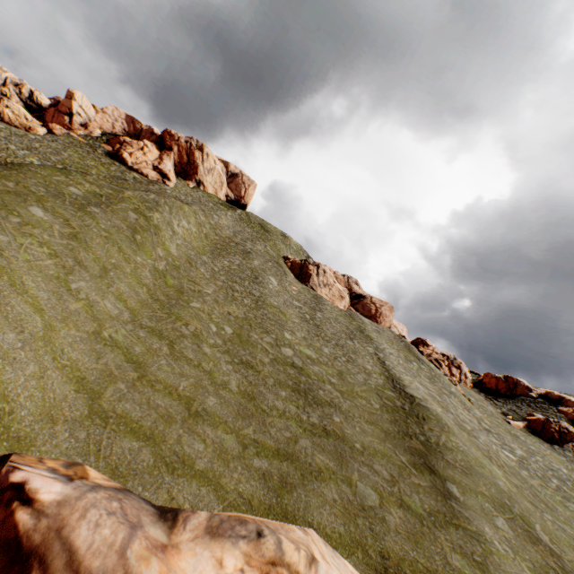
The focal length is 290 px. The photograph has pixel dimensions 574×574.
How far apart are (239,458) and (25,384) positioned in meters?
8.64

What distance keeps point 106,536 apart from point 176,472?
5.62 metres

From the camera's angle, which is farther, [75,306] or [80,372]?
[75,306]

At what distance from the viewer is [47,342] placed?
36.9ft

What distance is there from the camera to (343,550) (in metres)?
10.9

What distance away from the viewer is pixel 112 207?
25500mm

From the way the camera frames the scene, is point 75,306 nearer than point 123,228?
Yes

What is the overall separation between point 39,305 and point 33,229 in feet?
20.3

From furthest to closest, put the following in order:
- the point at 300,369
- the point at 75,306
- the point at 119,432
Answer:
the point at 300,369, the point at 75,306, the point at 119,432

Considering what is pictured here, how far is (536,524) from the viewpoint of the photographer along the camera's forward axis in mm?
17422

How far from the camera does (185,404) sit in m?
14.2

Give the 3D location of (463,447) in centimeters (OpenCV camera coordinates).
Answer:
(1308, 1188, 2130)

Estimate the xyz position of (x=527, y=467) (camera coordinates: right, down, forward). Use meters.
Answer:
(23.28, 17.47, 27.75)

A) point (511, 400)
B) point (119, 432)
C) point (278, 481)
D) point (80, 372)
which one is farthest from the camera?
point (511, 400)

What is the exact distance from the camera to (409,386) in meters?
29.1

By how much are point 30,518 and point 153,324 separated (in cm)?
1407

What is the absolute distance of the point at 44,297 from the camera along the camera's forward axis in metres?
12.9

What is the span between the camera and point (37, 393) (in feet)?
32.0

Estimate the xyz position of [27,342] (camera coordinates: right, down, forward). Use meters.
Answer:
(-9.36, 1.99, 10.34)

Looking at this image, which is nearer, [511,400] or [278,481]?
[278,481]

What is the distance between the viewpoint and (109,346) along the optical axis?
47.1 feet

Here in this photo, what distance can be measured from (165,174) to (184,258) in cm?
3751

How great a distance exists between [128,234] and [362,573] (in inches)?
1015
